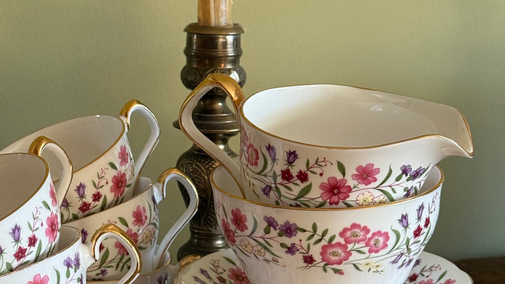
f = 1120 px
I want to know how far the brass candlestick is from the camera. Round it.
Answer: 25in
